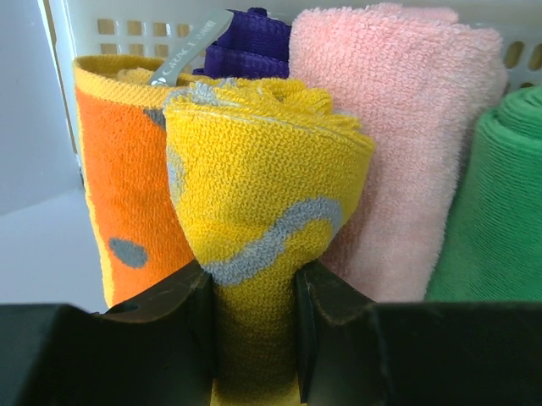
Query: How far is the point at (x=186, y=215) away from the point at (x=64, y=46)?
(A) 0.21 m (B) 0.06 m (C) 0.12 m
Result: C
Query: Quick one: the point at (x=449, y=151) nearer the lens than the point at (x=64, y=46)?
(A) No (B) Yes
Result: B
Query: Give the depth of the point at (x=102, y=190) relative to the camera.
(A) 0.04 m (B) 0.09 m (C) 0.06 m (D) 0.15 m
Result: D
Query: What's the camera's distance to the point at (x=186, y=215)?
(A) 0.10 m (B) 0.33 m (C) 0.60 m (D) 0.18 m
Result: A
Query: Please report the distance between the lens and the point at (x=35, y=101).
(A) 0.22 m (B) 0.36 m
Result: B
